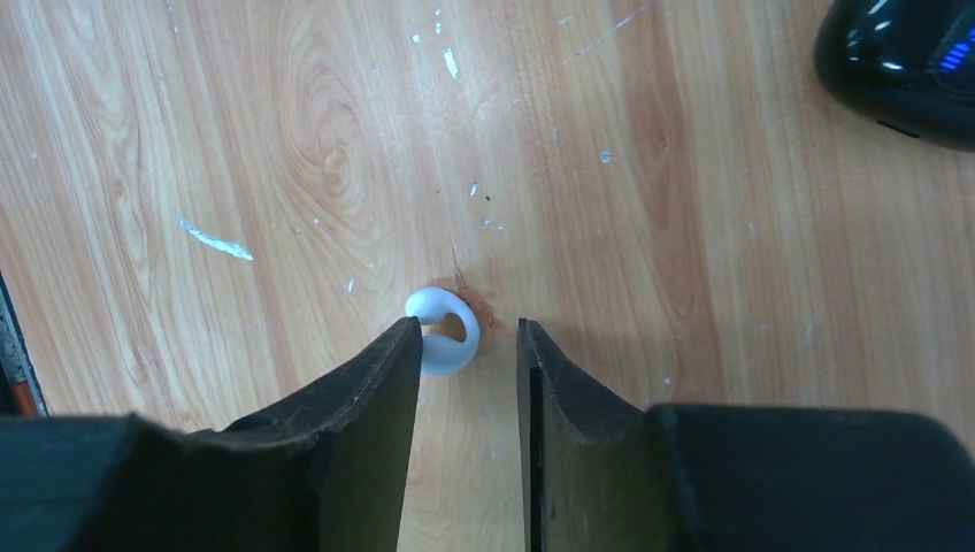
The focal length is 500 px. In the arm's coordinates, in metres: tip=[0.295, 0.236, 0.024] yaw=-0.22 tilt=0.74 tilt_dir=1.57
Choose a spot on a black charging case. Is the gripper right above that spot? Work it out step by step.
Black charging case: at (895, 45)
Where the gripper would land: (468, 326)
Offset right in the picture ≈ 0.100 m
Offset up in the picture ≈ 0.072 m
Picture right, in the arm's axes = (cos(yaw), sin(yaw)) = (cos(-0.22), sin(-0.22)) = (0.976, -0.218)
Picture up, in the arm's axes = (-sin(yaw), cos(yaw)) = (0.218, 0.976)
Move = offset right * picture right + offset up * picture up = 0.100 * (0.976, -0.218) + 0.072 * (0.218, 0.976) = (0.113, 0.048) m
Goal = tip + move = (0.295, 0.236) + (0.113, 0.048) = (0.408, 0.284) m
Distance to move = sqrt(0.113^2 + 0.048^2) = 0.123 m
Lined up (within 0.02 m)? 0.123 >= 0.02, so no
